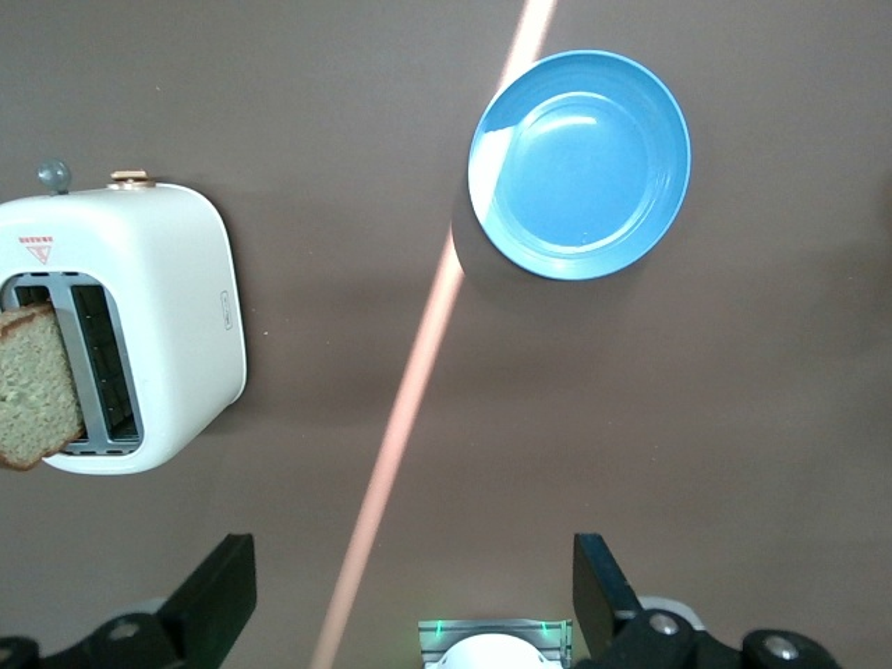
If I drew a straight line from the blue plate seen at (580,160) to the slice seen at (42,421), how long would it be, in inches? The segment joining the blue plate seen at (580,160) and the slice seen at (42,421) has a length of 19.3 in.
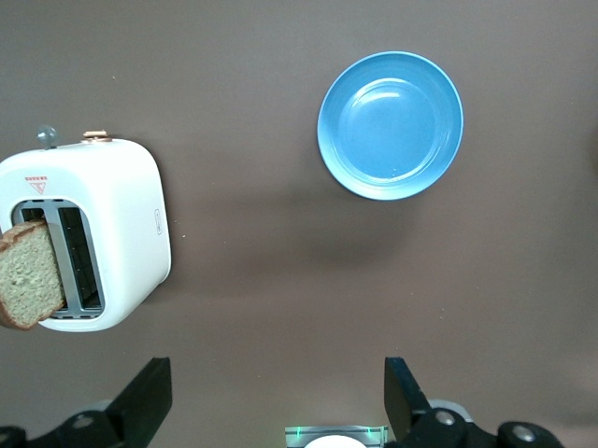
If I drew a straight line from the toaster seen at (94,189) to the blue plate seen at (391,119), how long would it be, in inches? The segment joining the toaster seen at (94,189) and the blue plate seen at (391,119) has a length of 15.2 in.
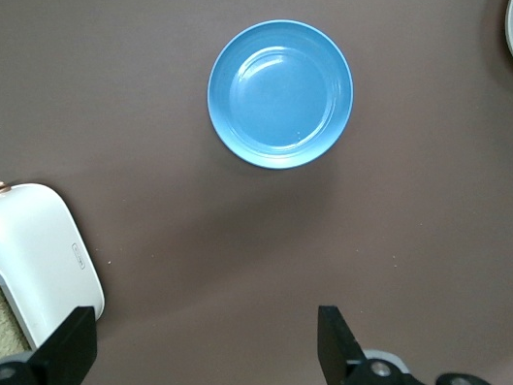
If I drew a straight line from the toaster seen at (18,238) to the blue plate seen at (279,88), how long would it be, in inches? The segment joining the toaster seen at (18,238) and the blue plate seen at (279,88) has a length of 14.7 in.
